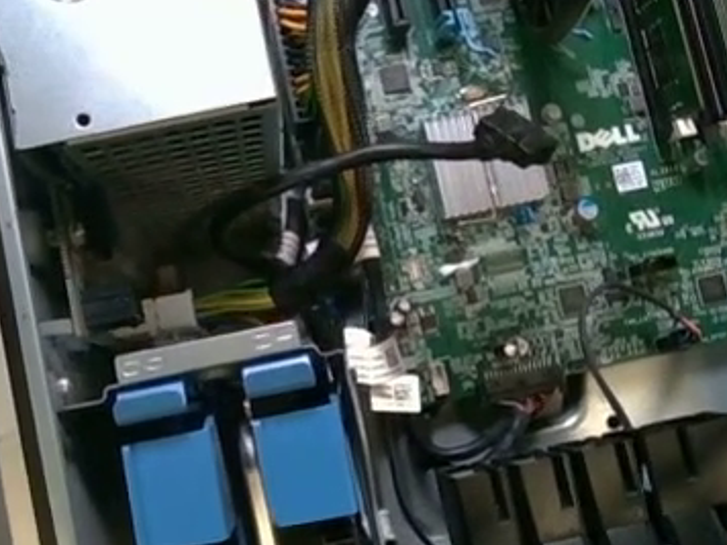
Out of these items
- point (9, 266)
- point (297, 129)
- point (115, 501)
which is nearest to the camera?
point (9, 266)

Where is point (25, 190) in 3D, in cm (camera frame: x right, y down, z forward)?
(-8.1, -2.0, 18.7)

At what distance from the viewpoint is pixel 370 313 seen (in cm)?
28.1

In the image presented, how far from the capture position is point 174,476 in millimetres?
184

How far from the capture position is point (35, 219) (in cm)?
19.0

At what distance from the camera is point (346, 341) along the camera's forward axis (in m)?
0.27

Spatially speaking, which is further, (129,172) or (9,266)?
(129,172)

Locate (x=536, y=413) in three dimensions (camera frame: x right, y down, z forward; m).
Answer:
(0.069, 0.057, 0.328)

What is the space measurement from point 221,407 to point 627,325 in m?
0.21

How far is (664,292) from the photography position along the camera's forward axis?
0.35 m

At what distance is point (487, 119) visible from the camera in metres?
0.27

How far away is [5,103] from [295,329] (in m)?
0.09

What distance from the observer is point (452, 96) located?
35.0cm

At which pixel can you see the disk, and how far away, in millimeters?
[178, 488], 184 millimeters

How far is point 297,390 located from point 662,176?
0.23 metres

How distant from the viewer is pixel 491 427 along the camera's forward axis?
1.068ft

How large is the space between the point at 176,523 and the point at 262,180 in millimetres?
113

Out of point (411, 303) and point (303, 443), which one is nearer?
point (303, 443)
